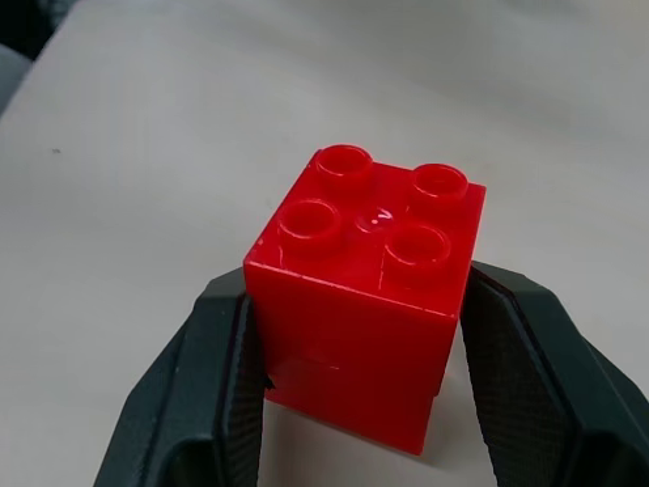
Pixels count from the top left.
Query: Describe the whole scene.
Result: Two dark gripper fingers reach in from the bottom of the view, one on each side of a shiny red toy brick with four round studs on top. Beneath them is a plain, pale surface that fills most of the picture. A small dark area is visible in the top left corner.
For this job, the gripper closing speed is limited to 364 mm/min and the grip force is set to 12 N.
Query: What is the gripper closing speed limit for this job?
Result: The gripper closing speed limit is 364 mm/min.
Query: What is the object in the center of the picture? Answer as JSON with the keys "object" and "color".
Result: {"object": "toy brick", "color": "red"}
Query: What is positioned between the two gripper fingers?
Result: A red toy brick is between the two gripper fingers.
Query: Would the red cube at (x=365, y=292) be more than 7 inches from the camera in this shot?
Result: no
